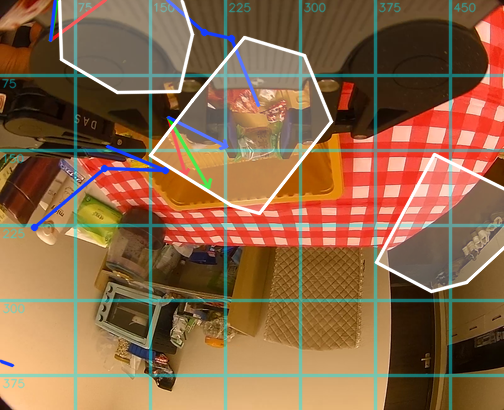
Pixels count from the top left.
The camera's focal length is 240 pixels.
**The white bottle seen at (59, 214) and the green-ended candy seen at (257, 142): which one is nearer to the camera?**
the green-ended candy

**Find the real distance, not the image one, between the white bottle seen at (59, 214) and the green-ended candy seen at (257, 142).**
549 mm

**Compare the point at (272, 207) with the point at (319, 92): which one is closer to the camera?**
the point at (319, 92)

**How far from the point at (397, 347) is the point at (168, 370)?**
2440 mm

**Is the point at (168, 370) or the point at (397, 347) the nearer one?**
the point at (168, 370)

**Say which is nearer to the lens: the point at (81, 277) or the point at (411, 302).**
the point at (81, 277)

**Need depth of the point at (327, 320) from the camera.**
921 mm

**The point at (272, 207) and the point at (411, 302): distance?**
2902 mm

